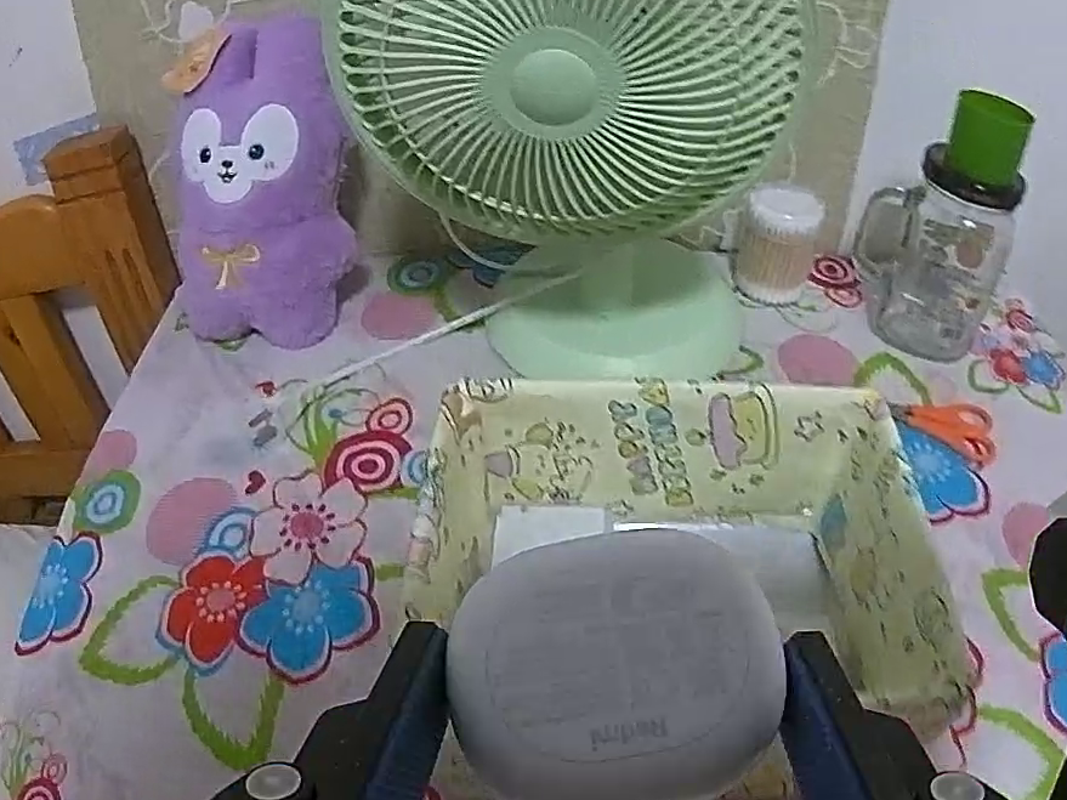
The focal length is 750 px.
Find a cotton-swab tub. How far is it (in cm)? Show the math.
Pixel: (779, 243)
Opposite edges: (735, 233), (817, 251)
Apparent span = sqrt((817 - 735)**2 + (251 - 233)**2) = 84 px
True span ~ 6.0 cm
Depth = focal length * true span / apparent span = 750 * 6.0 / 84 = 53.6 cm
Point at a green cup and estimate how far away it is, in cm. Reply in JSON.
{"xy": [991, 138], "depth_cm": 38.4}
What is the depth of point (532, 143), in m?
0.299
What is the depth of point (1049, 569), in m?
0.118
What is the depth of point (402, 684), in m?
0.098
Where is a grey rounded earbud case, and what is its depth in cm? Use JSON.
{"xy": [616, 674], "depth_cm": 10.4}
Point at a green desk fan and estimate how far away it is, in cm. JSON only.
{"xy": [577, 85], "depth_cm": 27.3}
